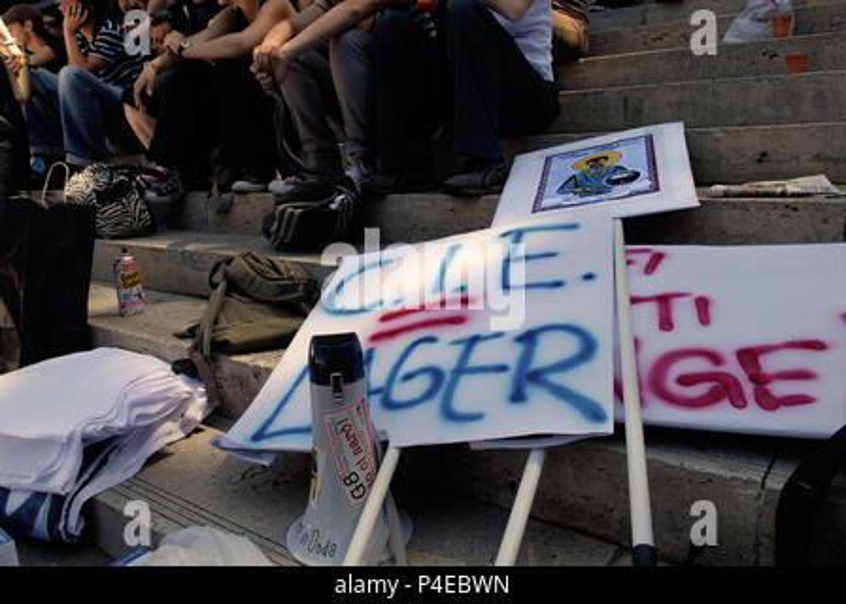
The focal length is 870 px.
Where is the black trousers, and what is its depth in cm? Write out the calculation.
Location: (214, 119)
Endpoints: (157, 117), (272, 119)
Span in the image = sqrt((272 - 157)**2 + (119 - 117)**2) = 115 px
True span ~ 41.0 cm
Distance from the camera = focal length * true span / span in the image = 870 * 41.0 / 115 = 310.2 cm
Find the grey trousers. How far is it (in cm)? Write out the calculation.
Location: (331, 99)
Endpoints: (325, 172), (340, 34)
Span in the image = sqrt((340 - 325)**2 + (172 - 34)**2) = 139 px
True span ~ 43.3 cm
Distance from the camera = focal length * true span / span in the image = 870 * 43.3 / 139 = 271.0 cm
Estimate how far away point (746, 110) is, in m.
2.37
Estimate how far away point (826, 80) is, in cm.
225.2
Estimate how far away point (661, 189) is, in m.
2.00
